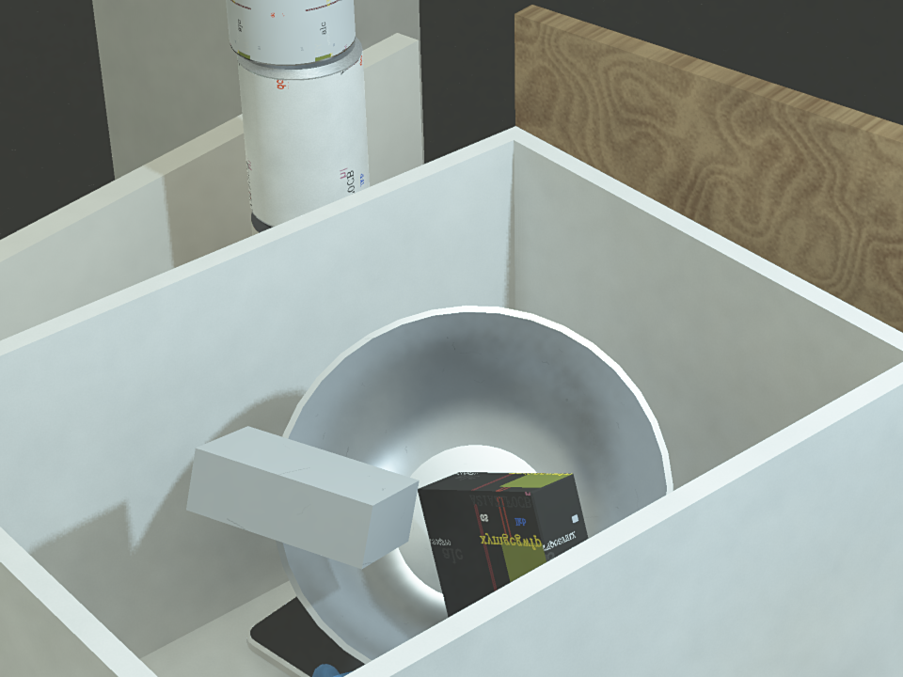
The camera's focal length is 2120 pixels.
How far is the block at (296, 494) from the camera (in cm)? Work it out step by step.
Physical size: about 10.3 cm
Edge pixels: (194, 462), (409, 530)
Size in pixels = sqrt((409 - 194)^2 + (530 - 462)^2) = 225 px
Distance = focal length * physical size / size in pixels = 2120 * 10.3 / 225 = 97.0 cm
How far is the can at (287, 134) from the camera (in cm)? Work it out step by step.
Physical size: about 7.2 cm
Edge pixels: (245, 138), (366, 127)
Size in pixels = sqrt((366 - 245)^2 + (138 - 127)^2) = 121 px
Distance = focal length * physical size / size in pixels = 2120 * 7.2 / 121 = 126.1 cm
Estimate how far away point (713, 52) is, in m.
3.402
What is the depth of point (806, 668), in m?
1.001
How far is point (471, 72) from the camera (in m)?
3.360
